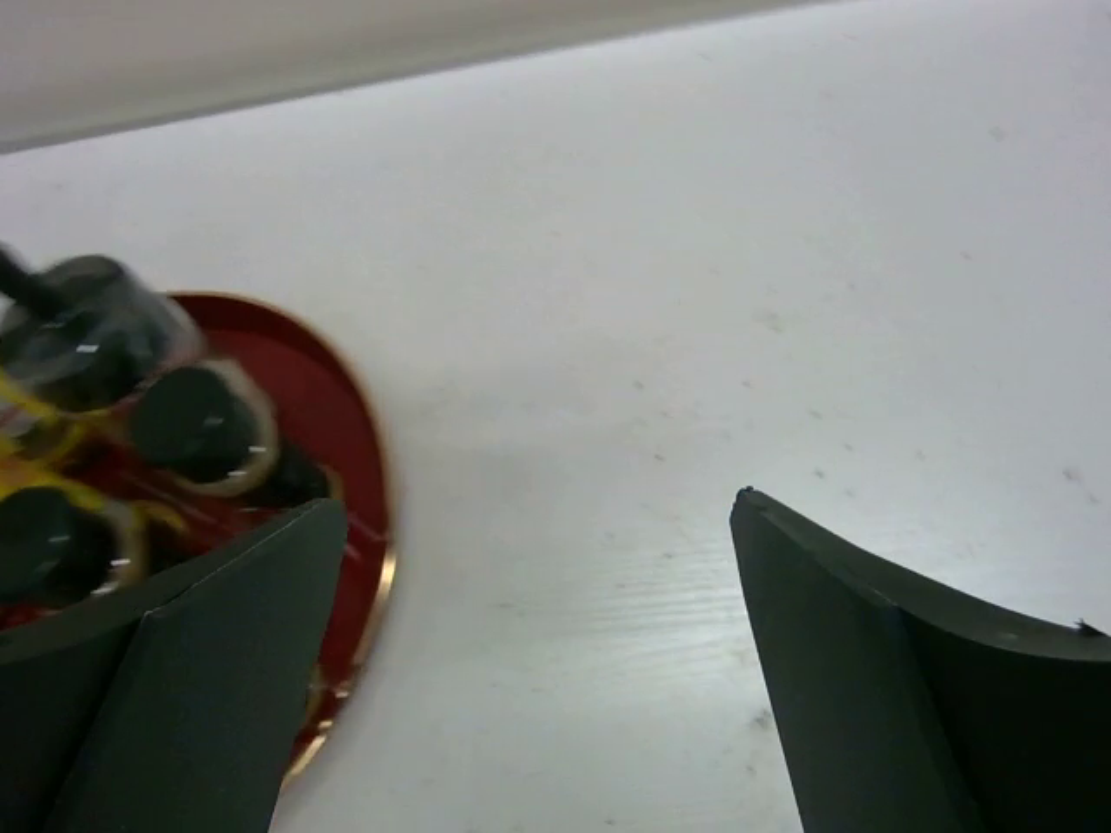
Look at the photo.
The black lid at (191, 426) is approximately 0.041 meters in width.
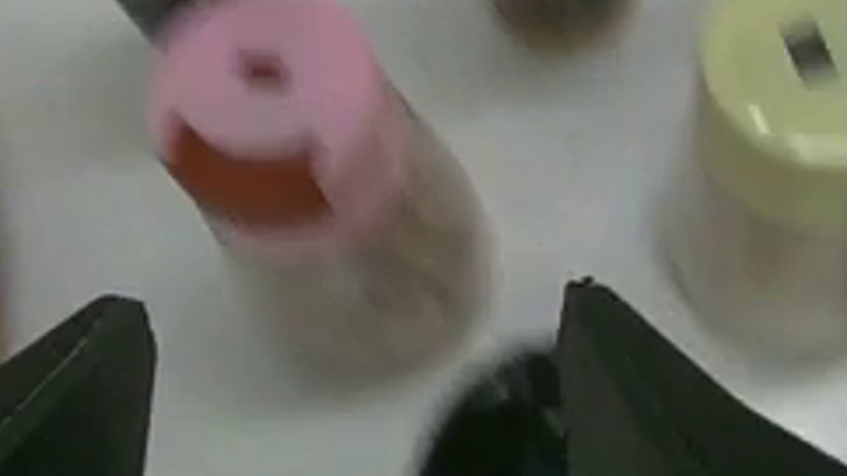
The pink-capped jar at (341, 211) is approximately 0.047 meters in width.
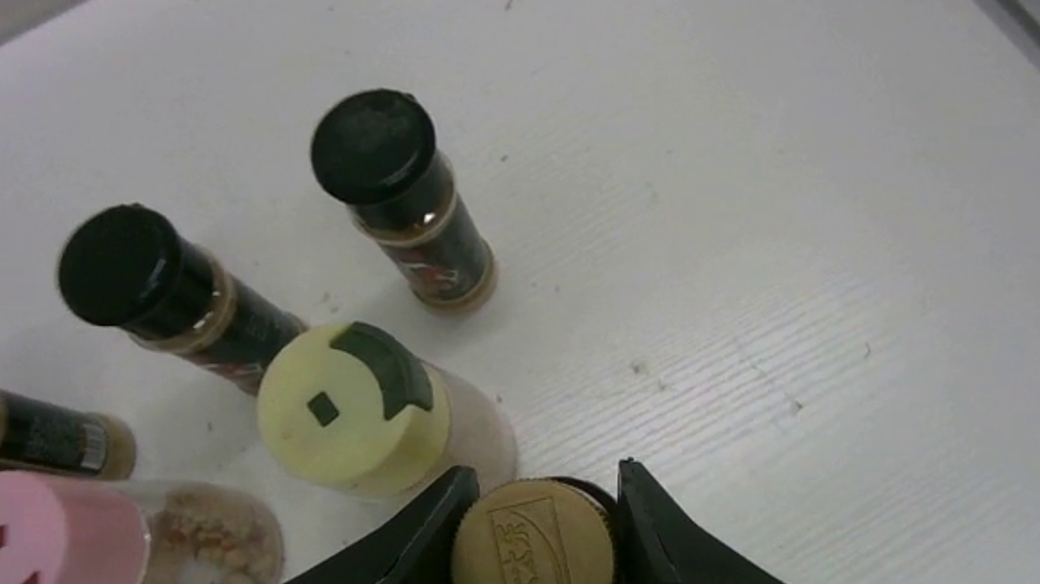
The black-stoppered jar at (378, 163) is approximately 0.036 meters in width.
